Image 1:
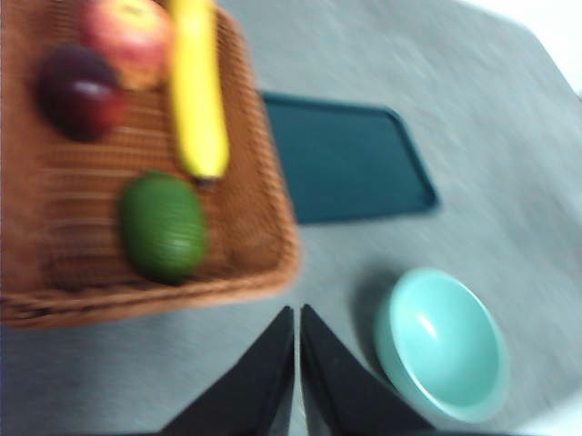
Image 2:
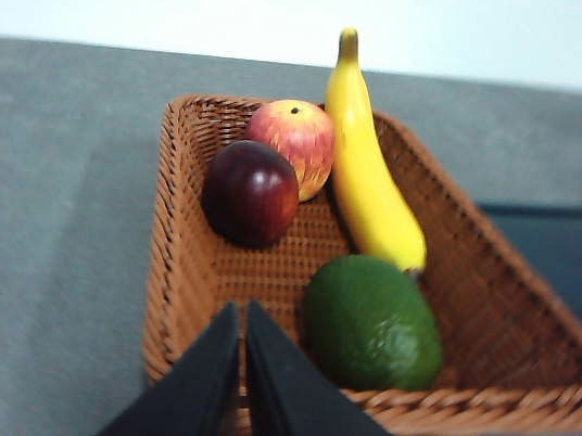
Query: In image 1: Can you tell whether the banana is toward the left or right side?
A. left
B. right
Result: A. left
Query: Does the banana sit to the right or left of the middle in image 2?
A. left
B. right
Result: B. right
